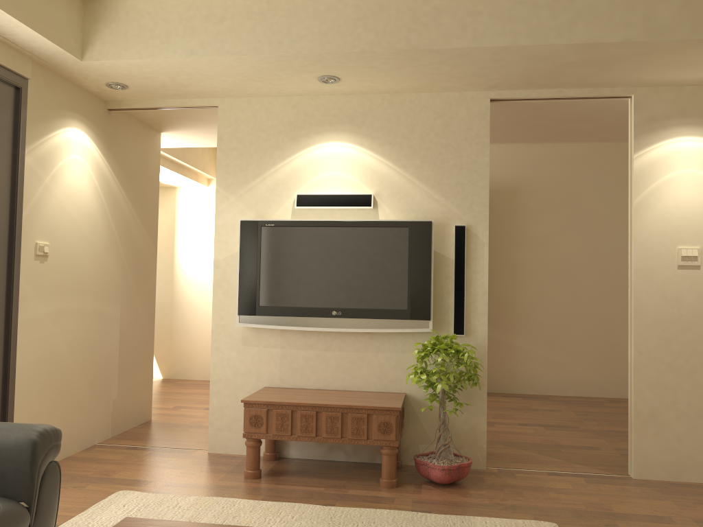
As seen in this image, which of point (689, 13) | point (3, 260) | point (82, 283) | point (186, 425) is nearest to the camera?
point (689, 13)

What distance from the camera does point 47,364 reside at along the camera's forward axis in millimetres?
4003

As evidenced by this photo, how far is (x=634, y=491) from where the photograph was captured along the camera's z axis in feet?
12.2

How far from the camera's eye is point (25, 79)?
3746 mm

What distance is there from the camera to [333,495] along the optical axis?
11.6 ft

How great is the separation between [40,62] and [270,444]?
2921 millimetres

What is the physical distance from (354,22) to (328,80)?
0.57 metres

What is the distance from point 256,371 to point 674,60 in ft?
11.0

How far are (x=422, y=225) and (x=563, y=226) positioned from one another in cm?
373

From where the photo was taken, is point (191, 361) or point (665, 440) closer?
point (665, 440)

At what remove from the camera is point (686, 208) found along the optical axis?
4.01m

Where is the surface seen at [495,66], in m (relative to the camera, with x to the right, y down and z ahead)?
(0.89, -1.22, 3.76)

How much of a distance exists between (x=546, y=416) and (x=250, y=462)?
3.30 metres

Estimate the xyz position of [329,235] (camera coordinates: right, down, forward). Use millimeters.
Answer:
(-150, -198, 4231)

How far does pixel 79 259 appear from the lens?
4336 millimetres

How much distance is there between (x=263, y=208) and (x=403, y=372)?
154 cm

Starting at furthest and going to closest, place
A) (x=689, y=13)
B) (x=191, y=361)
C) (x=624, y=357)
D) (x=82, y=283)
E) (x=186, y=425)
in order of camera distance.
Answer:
(x=191, y=361) > (x=624, y=357) > (x=186, y=425) > (x=82, y=283) > (x=689, y=13)

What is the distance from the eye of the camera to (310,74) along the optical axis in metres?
3.97

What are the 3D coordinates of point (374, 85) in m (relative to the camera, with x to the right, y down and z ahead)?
(0.16, -1.22, 4.16)

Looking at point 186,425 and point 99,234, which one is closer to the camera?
point 99,234

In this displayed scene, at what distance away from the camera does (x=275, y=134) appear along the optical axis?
14.6 ft

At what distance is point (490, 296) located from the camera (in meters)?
7.34

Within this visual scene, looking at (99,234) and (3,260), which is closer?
(3,260)
